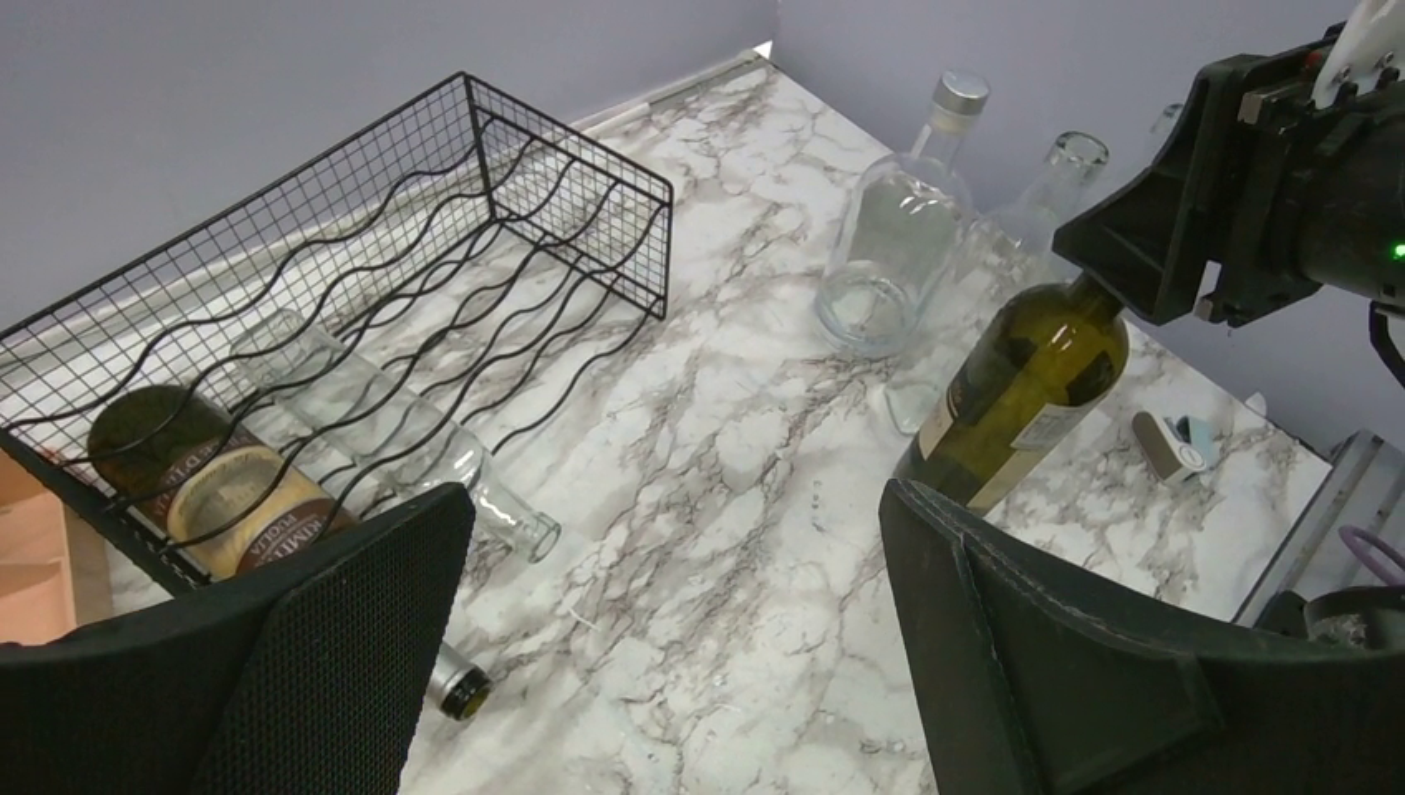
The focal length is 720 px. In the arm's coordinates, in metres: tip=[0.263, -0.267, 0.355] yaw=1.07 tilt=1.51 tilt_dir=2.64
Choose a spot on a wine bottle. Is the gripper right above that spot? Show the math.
Wine bottle: pixel (158, 431)
Where the gripper would land: (623, 779)
Gap right in the image: about -0.296 m
Gap up in the image: about 0.172 m
Image right, in the arm's axes = (cos(yaw), sin(yaw)) = (cos(1.07), sin(1.07)) = (0.480, 0.877)
Image up, in the arm's axes = (-sin(yaw), cos(yaw)) = (-0.877, 0.480)
Move = gap right * image right + gap up * image up = -0.296 * (0.480, 0.877) + 0.172 * (-0.877, 0.480) = (-0.293, -0.177) m
Target = tip + move = (0.263, -0.267) + (-0.293, -0.177) = (-0.030, -0.444) m
Length of the move = sqrt((-0.293)^2 + (-0.177)^2) = 0.342 m
Lined up (within 0.02 m)? 0.342 >= 0.02, so no
